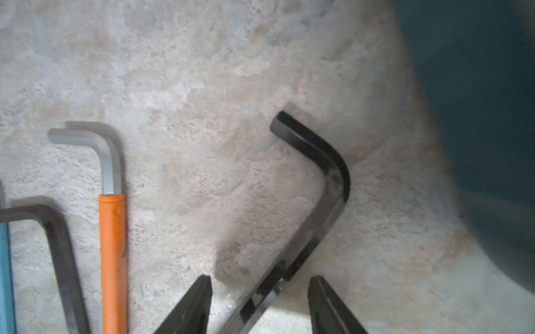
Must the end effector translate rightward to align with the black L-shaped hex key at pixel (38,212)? nope
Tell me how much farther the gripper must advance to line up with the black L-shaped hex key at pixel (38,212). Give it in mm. 28 mm
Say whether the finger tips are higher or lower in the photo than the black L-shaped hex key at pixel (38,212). lower
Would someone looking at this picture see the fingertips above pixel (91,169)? nope
